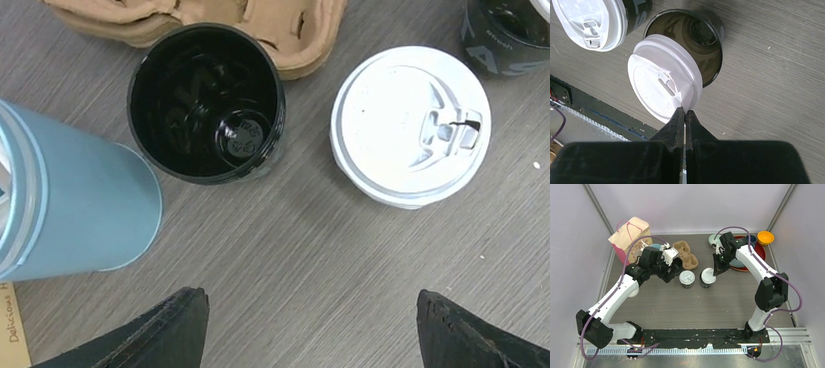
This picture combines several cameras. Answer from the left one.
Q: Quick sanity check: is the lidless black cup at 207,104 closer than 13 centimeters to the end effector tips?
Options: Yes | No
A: No
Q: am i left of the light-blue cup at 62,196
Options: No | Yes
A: No
